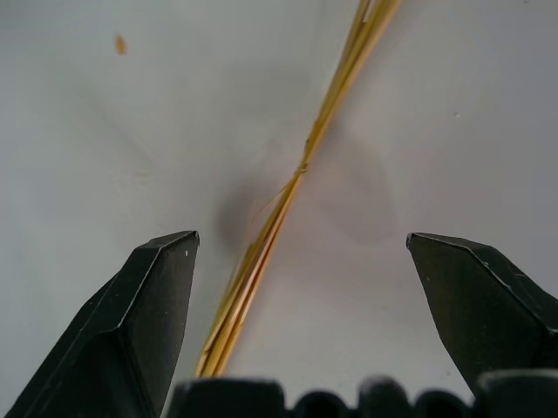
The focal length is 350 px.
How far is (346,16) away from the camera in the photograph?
11.3cm

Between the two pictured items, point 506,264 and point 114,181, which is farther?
point 114,181

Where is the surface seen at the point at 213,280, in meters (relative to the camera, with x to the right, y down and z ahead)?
(-0.022, 0.026, 0.123)

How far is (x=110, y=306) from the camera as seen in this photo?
0.204 ft

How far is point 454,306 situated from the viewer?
3.24 inches

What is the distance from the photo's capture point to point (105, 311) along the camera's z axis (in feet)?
0.202

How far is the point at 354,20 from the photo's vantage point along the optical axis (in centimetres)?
11.2

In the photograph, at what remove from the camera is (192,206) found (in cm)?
12.4

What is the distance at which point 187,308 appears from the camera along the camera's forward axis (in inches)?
3.62

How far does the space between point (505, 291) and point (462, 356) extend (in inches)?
0.89

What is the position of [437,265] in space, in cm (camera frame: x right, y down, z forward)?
(4.2, 1.5, 8.9)

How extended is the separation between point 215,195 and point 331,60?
0.200ft

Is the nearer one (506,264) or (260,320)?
(506,264)

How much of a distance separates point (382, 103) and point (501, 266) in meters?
0.065

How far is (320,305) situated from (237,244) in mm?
36

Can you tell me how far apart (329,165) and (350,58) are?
1.41 inches

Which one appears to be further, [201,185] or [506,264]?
[201,185]

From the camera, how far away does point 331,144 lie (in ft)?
0.387

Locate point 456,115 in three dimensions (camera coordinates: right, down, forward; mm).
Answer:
(60, -31, 114)

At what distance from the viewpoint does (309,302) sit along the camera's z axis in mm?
119
